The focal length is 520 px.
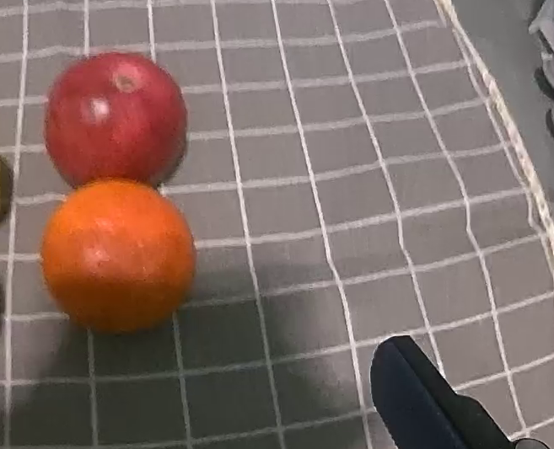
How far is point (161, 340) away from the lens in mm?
236

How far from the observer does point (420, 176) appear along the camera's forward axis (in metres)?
0.286

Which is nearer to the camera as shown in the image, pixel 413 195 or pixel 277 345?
pixel 277 345

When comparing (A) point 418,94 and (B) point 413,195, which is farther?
(A) point 418,94

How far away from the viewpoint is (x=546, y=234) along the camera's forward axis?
10.69 inches

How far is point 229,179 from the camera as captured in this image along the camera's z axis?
0.922 feet

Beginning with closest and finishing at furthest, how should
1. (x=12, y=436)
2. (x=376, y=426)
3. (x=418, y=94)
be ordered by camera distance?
(x=12, y=436) → (x=376, y=426) → (x=418, y=94)

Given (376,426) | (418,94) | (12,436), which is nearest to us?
(12,436)

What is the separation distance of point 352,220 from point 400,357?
17.4 centimetres

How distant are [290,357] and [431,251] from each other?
0.306ft

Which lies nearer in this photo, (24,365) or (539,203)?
(24,365)

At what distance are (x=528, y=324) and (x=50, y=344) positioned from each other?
24.3cm

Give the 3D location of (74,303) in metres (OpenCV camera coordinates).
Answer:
(-0.082, 0.033, 0.200)

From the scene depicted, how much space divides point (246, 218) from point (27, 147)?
0.129m

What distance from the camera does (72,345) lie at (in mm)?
225

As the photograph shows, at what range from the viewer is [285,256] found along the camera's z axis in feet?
0.868

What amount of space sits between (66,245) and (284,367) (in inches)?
4.49

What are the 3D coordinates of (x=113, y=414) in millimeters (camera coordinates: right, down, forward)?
(-69, 86, 213)

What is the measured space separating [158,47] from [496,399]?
278 mm

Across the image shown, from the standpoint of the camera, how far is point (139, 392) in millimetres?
222

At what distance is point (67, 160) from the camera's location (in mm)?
223

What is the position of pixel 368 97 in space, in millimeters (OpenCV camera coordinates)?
(58, -77, 312)

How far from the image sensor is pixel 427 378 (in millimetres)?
96
